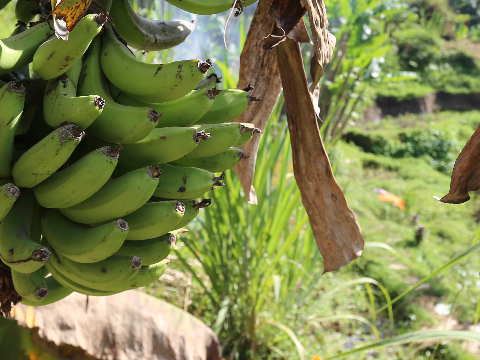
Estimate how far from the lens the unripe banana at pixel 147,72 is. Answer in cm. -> about 74.9 centimeters
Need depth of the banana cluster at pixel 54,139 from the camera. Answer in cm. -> about 70.9 centimeters
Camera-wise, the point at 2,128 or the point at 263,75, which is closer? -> the point at 2,128
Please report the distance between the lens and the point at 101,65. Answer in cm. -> about 78.5 centimeters
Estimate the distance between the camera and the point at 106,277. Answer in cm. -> about 75.8 centimeters
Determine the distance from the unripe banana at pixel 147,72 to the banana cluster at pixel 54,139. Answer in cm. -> about 12.1 centimeters
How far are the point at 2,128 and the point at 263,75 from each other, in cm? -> about 33.0 centimeters
